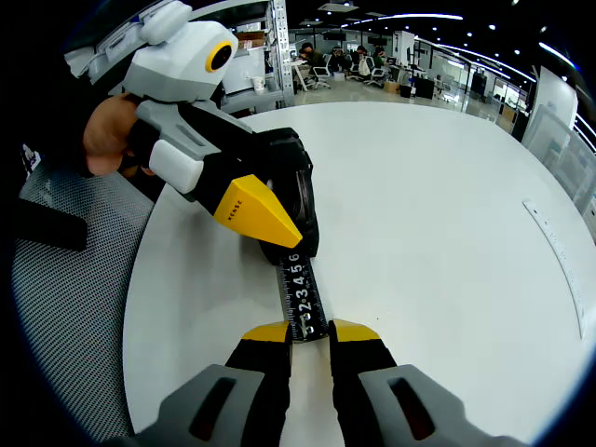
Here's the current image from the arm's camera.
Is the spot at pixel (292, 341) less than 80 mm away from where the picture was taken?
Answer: No
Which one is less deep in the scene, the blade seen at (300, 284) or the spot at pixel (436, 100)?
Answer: The blade seen at (300, 284)
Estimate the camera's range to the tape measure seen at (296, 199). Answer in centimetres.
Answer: About 13.0 cm
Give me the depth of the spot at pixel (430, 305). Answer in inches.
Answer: About 4.8 in
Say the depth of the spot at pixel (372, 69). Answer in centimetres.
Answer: About 331.9 cm
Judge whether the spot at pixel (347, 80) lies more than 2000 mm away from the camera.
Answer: Yes
